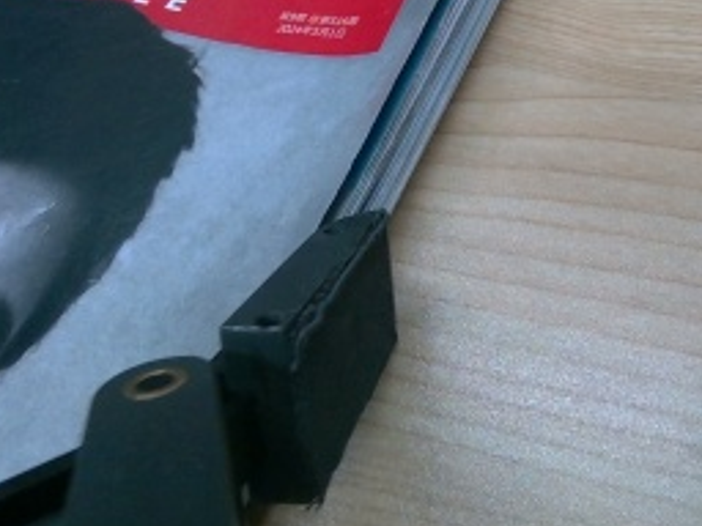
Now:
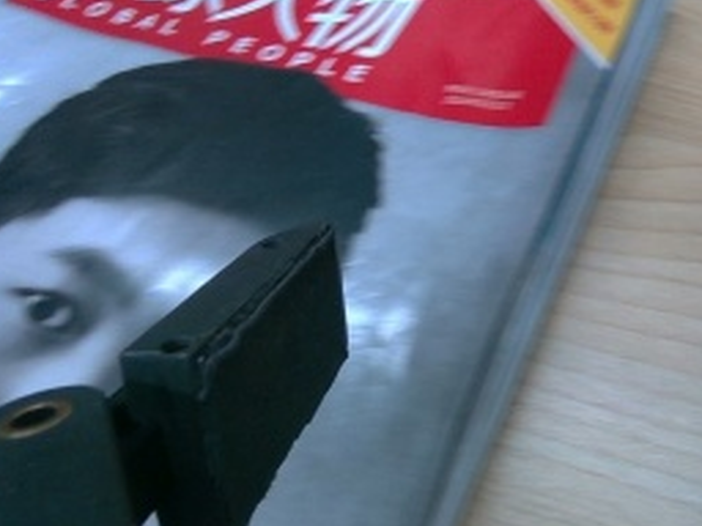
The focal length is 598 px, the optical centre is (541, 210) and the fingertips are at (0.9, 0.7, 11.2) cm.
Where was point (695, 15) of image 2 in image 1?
out of view
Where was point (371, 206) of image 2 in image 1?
[185, 148]
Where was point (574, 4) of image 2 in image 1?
out of view
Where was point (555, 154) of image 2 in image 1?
[384, 81]
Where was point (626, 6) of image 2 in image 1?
out of view
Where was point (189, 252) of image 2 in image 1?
out of view
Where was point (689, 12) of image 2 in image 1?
out of view
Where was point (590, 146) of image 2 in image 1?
[422, 71]
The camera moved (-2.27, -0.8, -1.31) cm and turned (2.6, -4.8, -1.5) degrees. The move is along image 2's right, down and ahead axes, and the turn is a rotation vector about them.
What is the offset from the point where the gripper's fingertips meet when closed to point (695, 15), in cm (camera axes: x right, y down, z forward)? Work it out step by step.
In image 1: out of view, so can't triangulate
Depth by eye: about 17.2 cm
Right of the camera = (x - centre x) * depth / focal length = (695 - 541) * 17.2 / 598 = 4.4 cm
Down from the camera = (y - centre y) * depth / focal length = (15 - 210) * 17.2 / 598 = -5.6 cm
Offset = (right, down, depth) - fingertips = (4.4, -5.6, 17.2) - (0.9, 0.7, 11.2) = (3.5, -6.3, 6.0) cm
If I closed now, would that point be between the fingertips? no
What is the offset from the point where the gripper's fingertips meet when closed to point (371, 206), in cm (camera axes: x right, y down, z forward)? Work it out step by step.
In image 1: (185, 148)
Lens distortion: small
With the camera's turn undone = (185, 148) rotated by (-2.6, 4.8, 1.5) degrees = (252, 169)
Shift in x = 252 - 371 = -119 px
Pixels from centre = 252 - 541 = -289 px
Depth = (focal length * move right - pixels from centre * move ahead) / shift = (598 * (-2.27) - (-289) * (-1.31)) / (-119) = (-1357.46 - 378.59) / (-119) = -1736.05 / (-119) = 14.6 cm
Right of the camera = (x - centre x) * depth / focal length = (371 - 541) * 14.6 / 598 = -4.2 cm
Down from the camera = (y - centre y) * depth / focal length = (206 - 210) * 14.6 / 598 = -0.1 cm
Offset = (right, down, depth) - fingertips = (-4.2, -0.1, 14.6) - (0.9, 0.7, 11.2) = (-5.1, -0.8, 3.4) cm
If I closed now, would that point be between the fingertips? no
